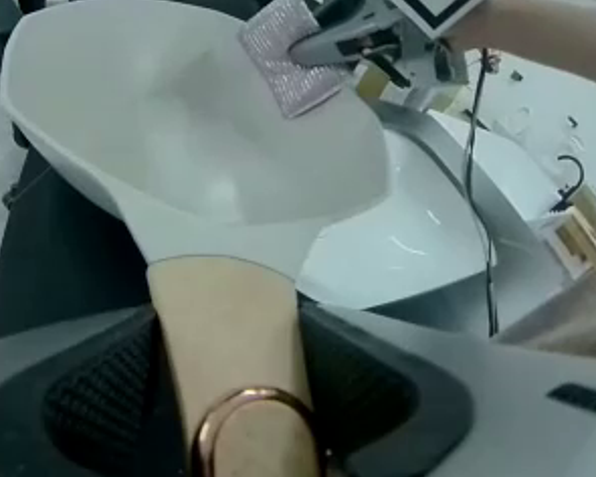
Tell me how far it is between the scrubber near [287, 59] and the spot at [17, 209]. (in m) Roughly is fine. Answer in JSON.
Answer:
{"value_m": 0.29}
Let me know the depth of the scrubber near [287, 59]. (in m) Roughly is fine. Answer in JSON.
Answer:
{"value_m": 0.28}
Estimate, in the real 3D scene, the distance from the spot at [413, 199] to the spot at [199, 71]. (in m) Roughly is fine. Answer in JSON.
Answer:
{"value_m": 0.34}
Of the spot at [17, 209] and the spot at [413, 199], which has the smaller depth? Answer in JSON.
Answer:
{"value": "spot at [17, 209]"}
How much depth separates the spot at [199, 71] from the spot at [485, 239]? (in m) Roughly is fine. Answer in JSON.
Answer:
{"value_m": 0.20}
